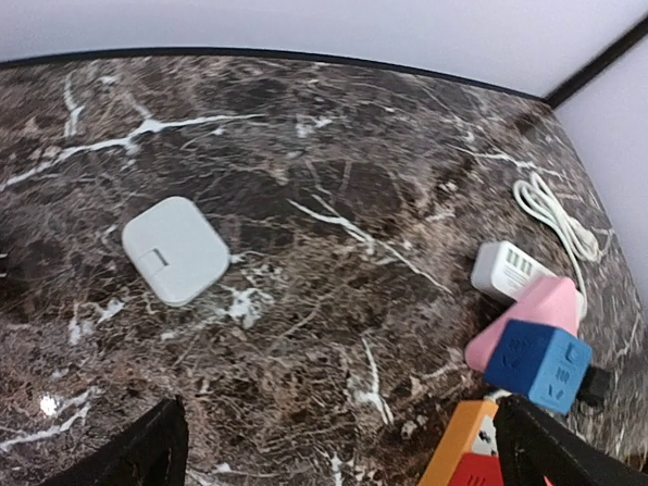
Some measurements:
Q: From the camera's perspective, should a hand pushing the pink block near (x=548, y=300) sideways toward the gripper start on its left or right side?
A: right
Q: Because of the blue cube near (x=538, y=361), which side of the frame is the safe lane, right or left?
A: left
